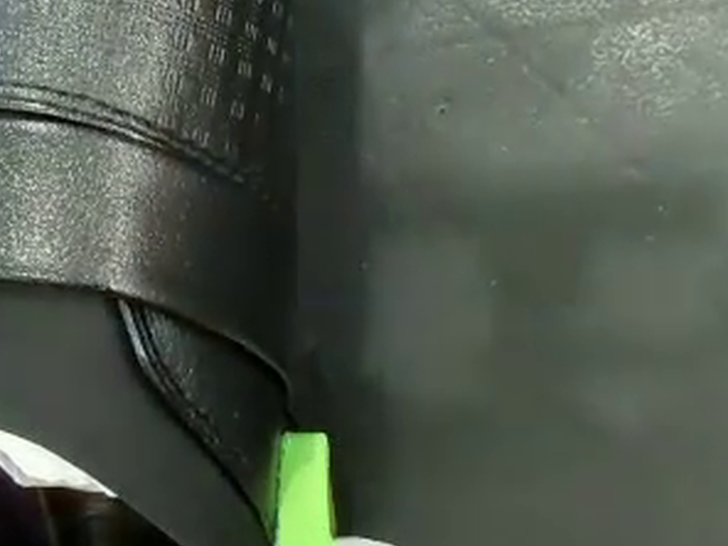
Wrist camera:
**Question:** Find the distance between the spot at pixel (638,362) and the camera.
**Answer:** That's 20.3 centimeters.

**Question:** Compute the norm of the vector from the spot at pixel (522,239) to the spot at pixel (638,362).
**Answer:** About 4.0 centimeters, straight-line.

**Question:** Give the depth of the spot at pixel (522,239) relative to the camera.
**Answer:** Somewhere near 20.5 centimeters.

**Question:** Give the depth of the spot at pixel (392,365) relative to the camera.
**Answer:** 21.9 centimeters or so.

**Question:** From the camera, how far is the spot at pixel (515,488)?
**Answer:** Depth: 21.5 centimeters.

**Question:** Compute the depth of the spot at pixel (520,316) in camera coordinates.
**Answer:** I'd say 20.8 centimeters.

**Question:** What distance separates the spot at pixel (709,286) from the camera?
**Answer:** Around 19.6 centimeters.

